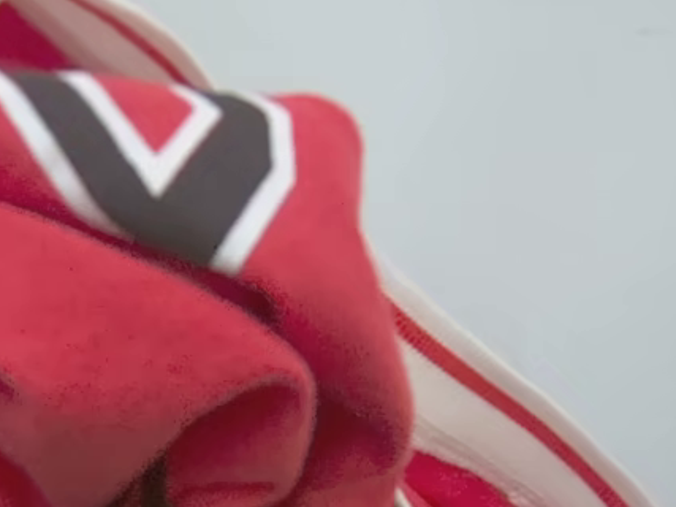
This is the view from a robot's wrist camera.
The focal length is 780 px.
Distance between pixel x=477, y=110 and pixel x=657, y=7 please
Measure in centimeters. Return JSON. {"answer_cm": 12.9}
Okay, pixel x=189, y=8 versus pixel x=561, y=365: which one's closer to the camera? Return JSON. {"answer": "pixel x=561, y=365"}
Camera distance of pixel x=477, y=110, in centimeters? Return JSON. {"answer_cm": 62.8}
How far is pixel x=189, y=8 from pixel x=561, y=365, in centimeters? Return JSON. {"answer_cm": 45.1}
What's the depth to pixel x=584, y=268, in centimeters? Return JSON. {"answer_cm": 61.1}
